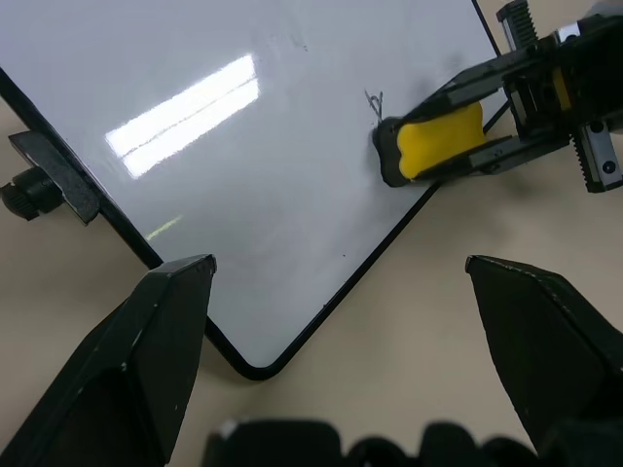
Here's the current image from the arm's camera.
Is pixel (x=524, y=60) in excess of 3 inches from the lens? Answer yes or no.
Yes.
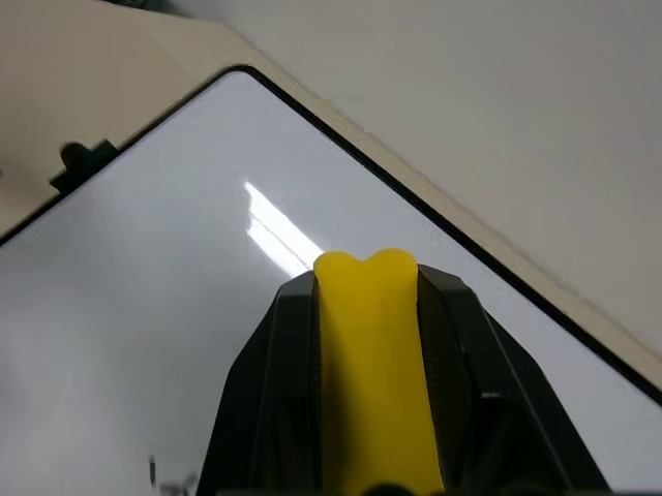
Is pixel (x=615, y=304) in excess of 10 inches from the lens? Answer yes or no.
No.
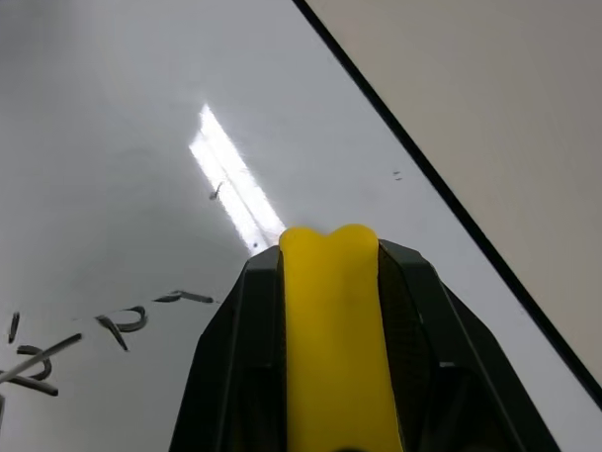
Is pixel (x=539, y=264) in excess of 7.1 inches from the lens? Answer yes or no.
No.
